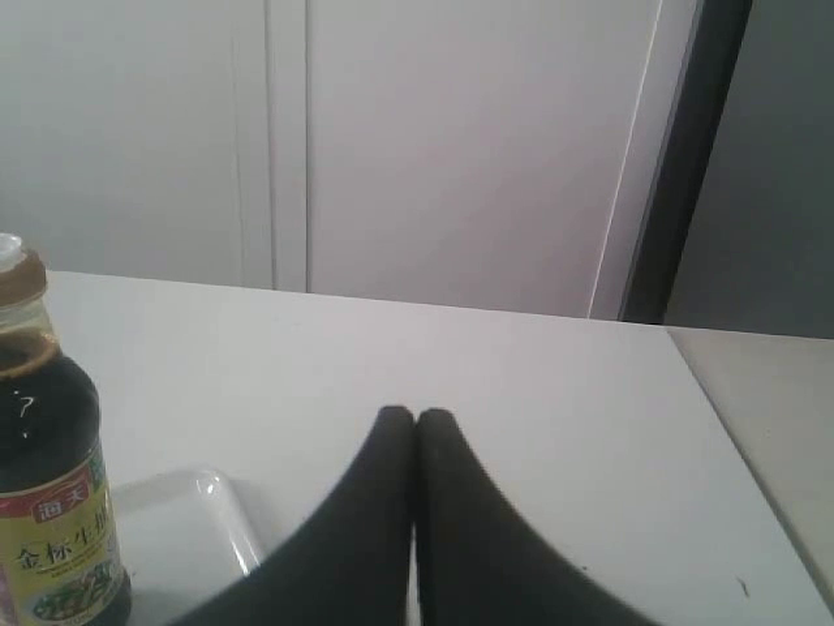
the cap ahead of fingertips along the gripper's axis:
15.6 centimeters.
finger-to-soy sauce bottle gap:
27.5 centimeters.
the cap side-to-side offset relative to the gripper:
Left by 16.1 centimeters.
